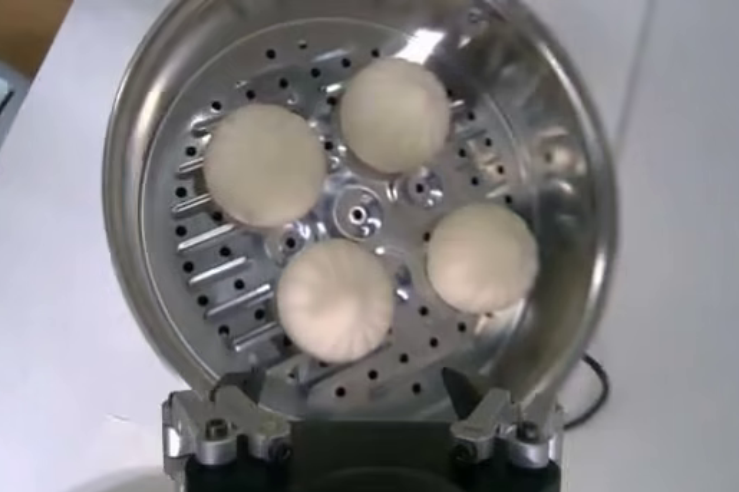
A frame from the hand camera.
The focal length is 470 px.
Input: Measured side to side, is the baozi near column 333, row 297 larger than 0.1 m?
Output: no
Input: Let me know the depth of the baozi near column 333, row 297.
Output: The baozi near column 333, row 297 sits about 0.268 m away.
Input: Can you tell how far the steamer near column 142, row 116 is from the camera?
Output: It's 0.252 m away.
Input: I'm wondering how far the baozi near column 333, row 297 is from the steamer near column 142, row 116.
Output: It comes to 0.143 m.
